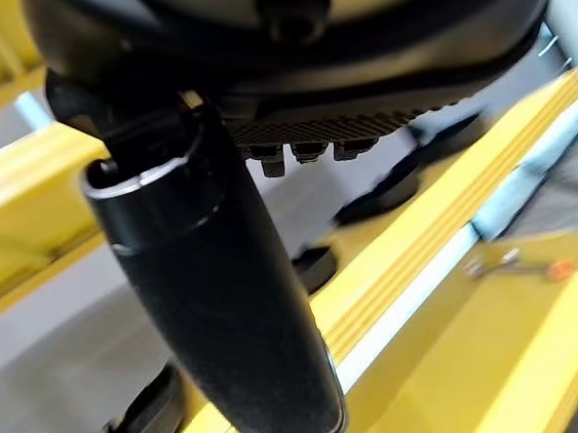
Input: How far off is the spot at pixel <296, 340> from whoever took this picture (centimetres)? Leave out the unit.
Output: 7.0
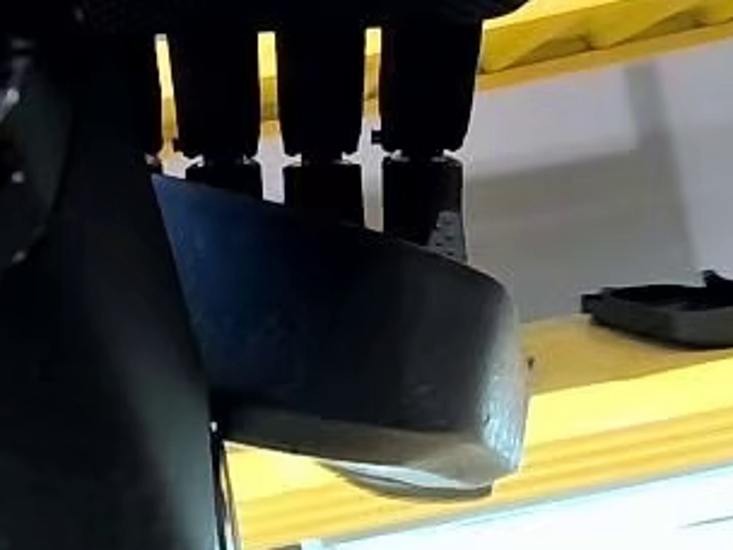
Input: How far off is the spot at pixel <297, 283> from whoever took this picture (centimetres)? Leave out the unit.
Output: 10.1
